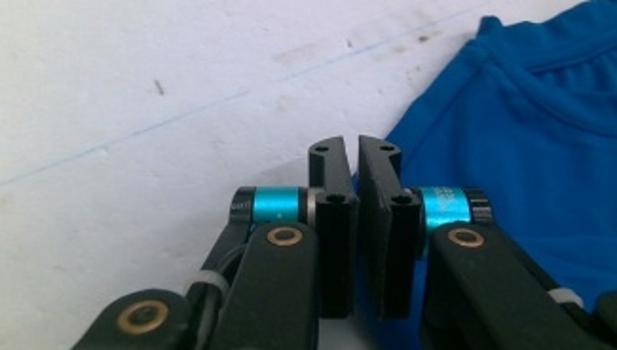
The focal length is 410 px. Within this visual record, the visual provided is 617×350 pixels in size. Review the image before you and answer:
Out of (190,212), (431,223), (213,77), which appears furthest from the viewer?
(213,77)

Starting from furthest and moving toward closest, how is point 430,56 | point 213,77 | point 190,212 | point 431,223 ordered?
point 430,56, point 213,77, point 190,212, point 431,223

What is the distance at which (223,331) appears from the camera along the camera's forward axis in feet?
0.17

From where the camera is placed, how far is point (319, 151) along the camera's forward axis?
0.10 meters

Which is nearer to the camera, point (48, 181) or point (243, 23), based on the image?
point (48, 181)

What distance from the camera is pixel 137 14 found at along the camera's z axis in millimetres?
132

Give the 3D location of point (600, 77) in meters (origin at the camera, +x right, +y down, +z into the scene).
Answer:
(0.112, -0.038, 0.154)

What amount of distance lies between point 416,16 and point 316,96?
0.197ft

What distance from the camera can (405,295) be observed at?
3.25 inches

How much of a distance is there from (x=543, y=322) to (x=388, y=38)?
0.12m

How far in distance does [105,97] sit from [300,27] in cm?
6.7

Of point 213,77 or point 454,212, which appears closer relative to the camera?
point 454,212

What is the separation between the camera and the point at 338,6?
0.15 meters

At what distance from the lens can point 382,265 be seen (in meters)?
0.08

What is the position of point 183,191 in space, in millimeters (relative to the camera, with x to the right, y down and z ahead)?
(-33, 4, 108)

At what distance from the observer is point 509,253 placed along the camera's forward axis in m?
0.07

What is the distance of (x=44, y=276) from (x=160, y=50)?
71 millimetres

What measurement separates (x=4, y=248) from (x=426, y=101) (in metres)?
0.12

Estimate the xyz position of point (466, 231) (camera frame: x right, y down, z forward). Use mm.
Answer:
(29, 10, 75)

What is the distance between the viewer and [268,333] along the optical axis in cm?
5.3

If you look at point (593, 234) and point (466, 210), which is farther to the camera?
point (593, 234)

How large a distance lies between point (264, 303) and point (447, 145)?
0.09 meters

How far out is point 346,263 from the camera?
82 mm
